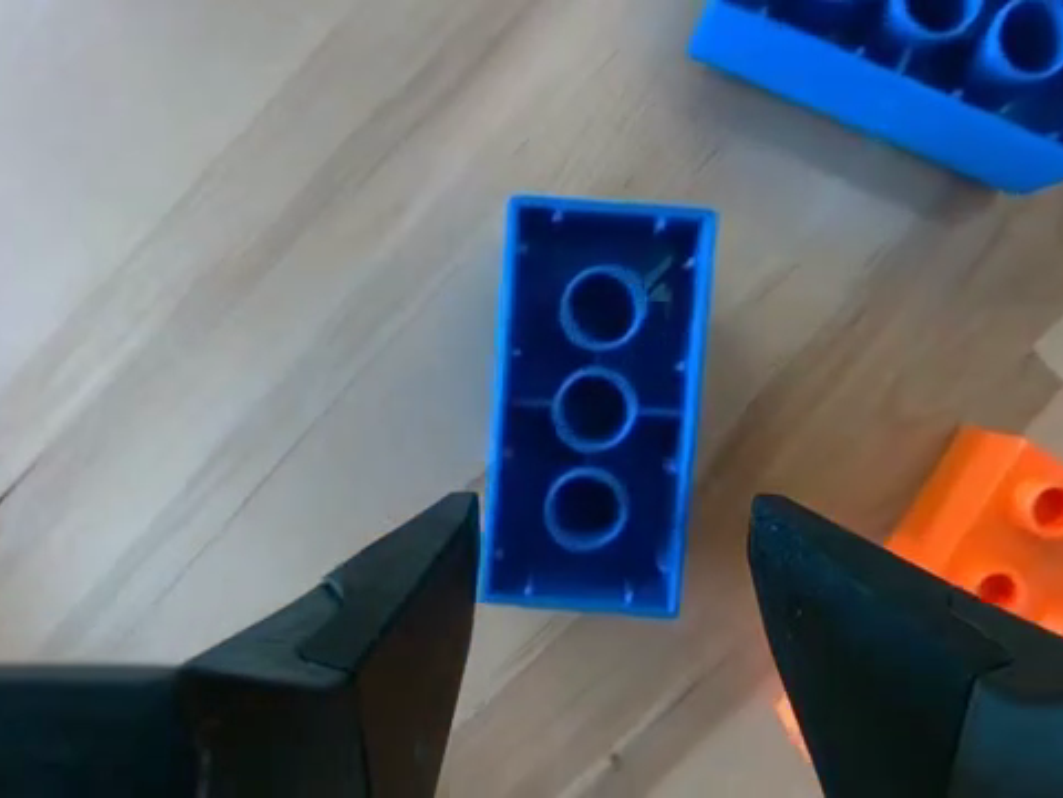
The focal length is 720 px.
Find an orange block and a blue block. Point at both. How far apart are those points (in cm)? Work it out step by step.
Orange block: pixel (1015, 530), depth: about 11.4 cm
Blue block: pixel (607, 273), depth: about 10.8 cm
Offset in the image plane: about 7.7 cm
Depth offset = 11.4 - 10.8 = 0.6 cm
Distance = sqrt(offset in the image plane^2 + depth offset^2) = sqrt(7.7^2 + 0.6^2) = 7.7 cm
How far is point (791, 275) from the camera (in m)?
0.132
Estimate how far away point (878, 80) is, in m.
0.108
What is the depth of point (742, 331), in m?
0.132
